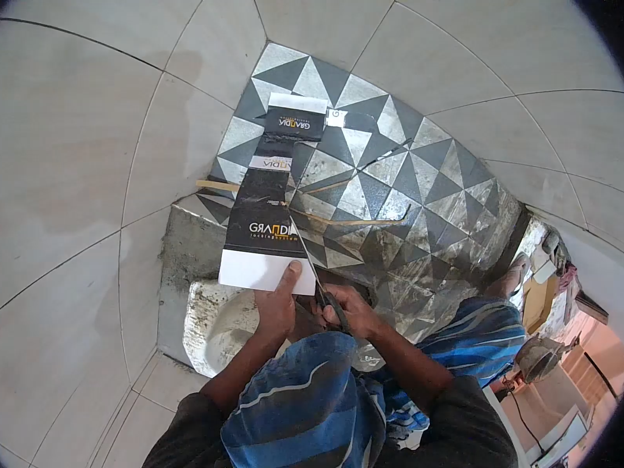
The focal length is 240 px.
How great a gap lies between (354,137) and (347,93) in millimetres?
129

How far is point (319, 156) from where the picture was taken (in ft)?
2.091

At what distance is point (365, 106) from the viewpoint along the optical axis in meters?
0.596

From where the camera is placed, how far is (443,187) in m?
0.678

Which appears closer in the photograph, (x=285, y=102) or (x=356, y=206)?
(x=285, y=102)

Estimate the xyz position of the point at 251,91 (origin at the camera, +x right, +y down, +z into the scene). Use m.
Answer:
(-0.159, -0.395, 0.563)

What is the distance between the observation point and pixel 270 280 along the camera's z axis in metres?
0.364

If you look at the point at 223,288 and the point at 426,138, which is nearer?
the point at 223,288

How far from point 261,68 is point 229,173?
31.9cm

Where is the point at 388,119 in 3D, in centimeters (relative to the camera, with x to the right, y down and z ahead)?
(22.5, -32.5, 60.9)

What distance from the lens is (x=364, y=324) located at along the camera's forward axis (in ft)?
1.139

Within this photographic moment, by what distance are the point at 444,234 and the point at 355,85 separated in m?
0.552

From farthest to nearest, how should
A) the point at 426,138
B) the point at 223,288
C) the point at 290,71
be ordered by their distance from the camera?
the point at 426,138
the point at 290,71
the point at 223,288

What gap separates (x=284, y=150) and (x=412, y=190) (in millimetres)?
397

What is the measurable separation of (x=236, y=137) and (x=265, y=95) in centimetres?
14.3

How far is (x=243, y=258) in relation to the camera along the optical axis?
37.1cm

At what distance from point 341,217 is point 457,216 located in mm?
416

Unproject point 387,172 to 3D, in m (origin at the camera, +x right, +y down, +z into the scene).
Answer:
(0.221, -0.179, 0.660)

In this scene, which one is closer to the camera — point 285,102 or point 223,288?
point 223,288

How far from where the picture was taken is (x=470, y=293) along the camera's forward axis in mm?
822

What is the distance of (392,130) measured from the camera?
620mm

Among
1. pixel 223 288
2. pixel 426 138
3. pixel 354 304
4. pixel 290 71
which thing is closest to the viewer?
pixel 354 304

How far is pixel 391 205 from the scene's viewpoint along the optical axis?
692 mm
